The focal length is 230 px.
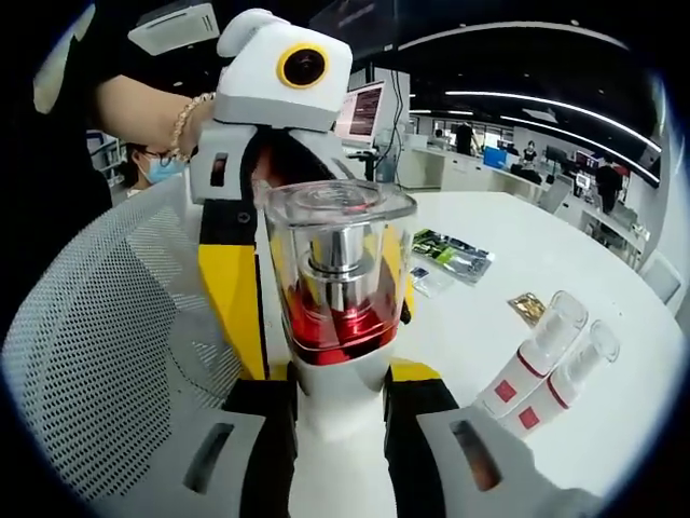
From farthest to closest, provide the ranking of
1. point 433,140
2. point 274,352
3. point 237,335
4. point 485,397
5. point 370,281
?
point 433,140 → point 274,352 → point 485,397 → point 237,335 → point 370,281

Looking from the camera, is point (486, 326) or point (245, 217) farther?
point (486, 326)

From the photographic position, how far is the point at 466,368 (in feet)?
0.59

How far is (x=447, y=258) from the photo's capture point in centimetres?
34.9

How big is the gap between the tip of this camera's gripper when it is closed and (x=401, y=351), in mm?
97

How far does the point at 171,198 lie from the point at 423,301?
355 mm

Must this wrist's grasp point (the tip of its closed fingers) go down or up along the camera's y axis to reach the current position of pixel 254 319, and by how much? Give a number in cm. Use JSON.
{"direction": "up", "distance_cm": 3.0}

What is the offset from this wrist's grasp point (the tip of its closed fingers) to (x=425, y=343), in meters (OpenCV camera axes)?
(0.074, 0.030, 0.084)

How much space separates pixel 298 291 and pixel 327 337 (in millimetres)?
17

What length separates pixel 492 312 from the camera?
0.793 ft

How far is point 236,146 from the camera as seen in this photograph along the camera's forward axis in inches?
3.89

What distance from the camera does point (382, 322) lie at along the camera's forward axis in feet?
0.24

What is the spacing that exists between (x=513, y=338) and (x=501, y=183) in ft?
9.02

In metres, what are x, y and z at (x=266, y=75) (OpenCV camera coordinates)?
(-0.038, -0.093, 0.082)

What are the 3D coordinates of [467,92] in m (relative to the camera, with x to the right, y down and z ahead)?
(2.966, -3.956, 3.674)

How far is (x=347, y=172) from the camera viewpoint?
13.1 cm

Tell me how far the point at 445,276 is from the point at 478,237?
0.20 metres

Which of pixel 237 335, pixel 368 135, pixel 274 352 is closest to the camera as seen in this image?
pixel 237 335

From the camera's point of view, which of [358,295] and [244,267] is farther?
[244,267]

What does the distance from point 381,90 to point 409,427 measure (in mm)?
774

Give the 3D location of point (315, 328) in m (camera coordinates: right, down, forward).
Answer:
(-0.008, 0.021, 0.068)

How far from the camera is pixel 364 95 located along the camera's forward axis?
25.18 inches

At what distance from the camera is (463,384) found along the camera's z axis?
0.16 metres

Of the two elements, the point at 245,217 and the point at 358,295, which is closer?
the point at 358,295

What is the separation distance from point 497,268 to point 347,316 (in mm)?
374

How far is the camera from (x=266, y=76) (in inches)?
3.26

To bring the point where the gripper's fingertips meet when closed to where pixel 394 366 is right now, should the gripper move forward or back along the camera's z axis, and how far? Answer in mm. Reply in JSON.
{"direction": "back", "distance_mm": 34}
